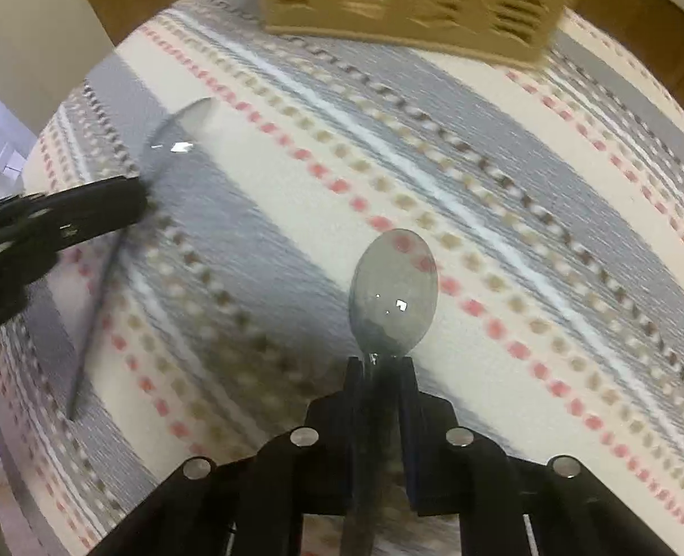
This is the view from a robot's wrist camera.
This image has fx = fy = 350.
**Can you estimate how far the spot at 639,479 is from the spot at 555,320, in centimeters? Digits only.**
9.3

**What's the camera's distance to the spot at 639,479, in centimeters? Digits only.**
9.4

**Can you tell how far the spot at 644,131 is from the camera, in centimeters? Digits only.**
13.8

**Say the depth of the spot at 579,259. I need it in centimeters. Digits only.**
12.3

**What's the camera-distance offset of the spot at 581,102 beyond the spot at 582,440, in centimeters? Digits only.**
4.1

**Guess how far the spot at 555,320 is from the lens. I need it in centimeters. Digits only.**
11.8

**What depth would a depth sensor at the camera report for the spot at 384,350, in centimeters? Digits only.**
12.1

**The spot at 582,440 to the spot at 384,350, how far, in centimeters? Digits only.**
9.1

